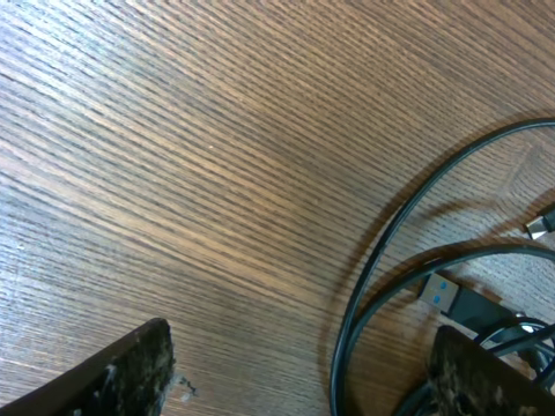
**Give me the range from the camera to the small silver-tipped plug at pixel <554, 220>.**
141 millimeters

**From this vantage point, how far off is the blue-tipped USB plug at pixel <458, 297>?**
142 millimeters

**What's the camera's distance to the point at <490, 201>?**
141 millimeters

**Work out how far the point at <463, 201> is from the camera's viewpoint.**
139 millimeters

